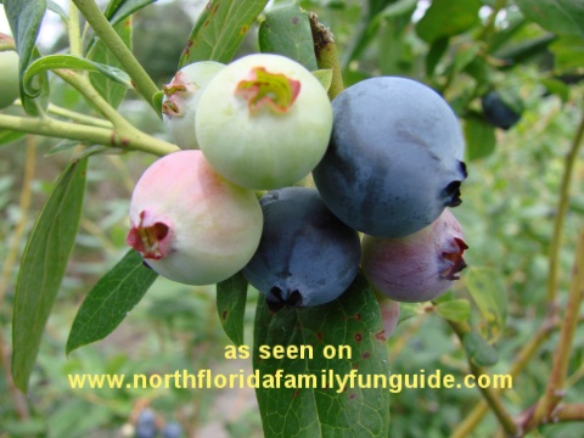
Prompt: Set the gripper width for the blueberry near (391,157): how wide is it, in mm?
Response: approximately 16 mm

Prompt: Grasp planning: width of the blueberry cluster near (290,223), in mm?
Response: approximately 31 mm

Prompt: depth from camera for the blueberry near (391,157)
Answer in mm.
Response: approximately 84 mm

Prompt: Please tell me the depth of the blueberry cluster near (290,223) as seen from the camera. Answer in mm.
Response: approximately 91 mm

